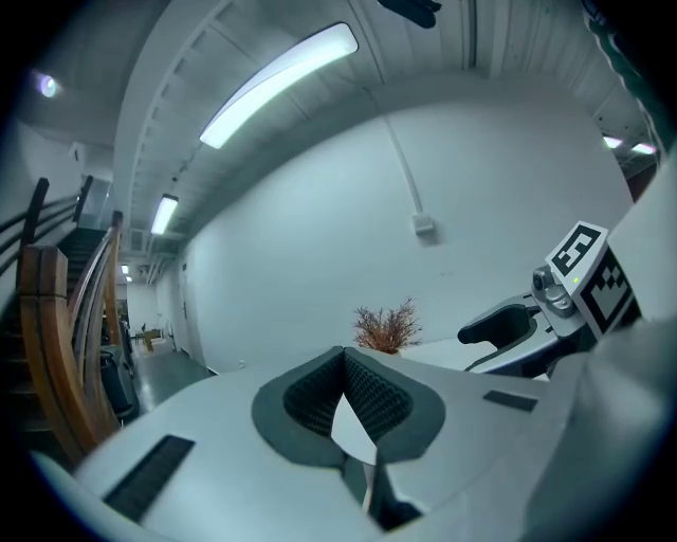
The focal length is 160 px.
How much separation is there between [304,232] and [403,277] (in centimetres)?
69.5

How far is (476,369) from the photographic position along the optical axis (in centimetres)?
37.3

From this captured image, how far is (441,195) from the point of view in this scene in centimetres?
70.4

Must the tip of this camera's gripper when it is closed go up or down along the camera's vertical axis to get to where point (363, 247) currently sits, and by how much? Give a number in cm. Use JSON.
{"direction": "up", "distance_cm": 17.0}

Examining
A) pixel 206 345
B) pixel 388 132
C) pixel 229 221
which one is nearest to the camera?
pixel 388 132

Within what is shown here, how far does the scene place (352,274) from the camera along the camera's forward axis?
0.896m

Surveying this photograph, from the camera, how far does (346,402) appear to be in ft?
1.293

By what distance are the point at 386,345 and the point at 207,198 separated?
2876 mm

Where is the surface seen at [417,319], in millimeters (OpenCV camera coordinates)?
(377, 254, 737)

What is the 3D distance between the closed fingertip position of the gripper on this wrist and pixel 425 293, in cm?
74.2

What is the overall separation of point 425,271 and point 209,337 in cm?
258.7

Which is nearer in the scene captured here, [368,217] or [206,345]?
[368,217]

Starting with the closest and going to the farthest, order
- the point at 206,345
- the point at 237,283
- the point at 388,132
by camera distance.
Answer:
the point at 388,132 → the point at 237,283 → the point at 206,345

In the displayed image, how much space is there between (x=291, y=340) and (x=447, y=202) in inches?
51.04

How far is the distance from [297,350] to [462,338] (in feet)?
3.629

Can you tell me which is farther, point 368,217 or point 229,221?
point 229,221

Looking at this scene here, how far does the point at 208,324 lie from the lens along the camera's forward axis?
5.648 ft

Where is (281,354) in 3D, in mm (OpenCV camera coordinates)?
(-462, 666, 1113)

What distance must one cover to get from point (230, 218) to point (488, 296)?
224.6 centimetres

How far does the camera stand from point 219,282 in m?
1.574

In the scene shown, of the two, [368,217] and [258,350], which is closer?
[368,217]

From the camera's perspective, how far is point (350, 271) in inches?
35.49

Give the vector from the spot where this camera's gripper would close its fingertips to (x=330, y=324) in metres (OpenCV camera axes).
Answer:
(-0.075, 0.289, 0.833)

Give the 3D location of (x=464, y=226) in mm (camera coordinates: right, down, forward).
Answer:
(599, -206, 655)

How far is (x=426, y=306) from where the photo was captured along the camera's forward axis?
0.723 metres

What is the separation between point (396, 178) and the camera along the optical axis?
80.4cm

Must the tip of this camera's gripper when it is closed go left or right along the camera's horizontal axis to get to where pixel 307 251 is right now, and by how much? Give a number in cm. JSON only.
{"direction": "left", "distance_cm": 23.4}
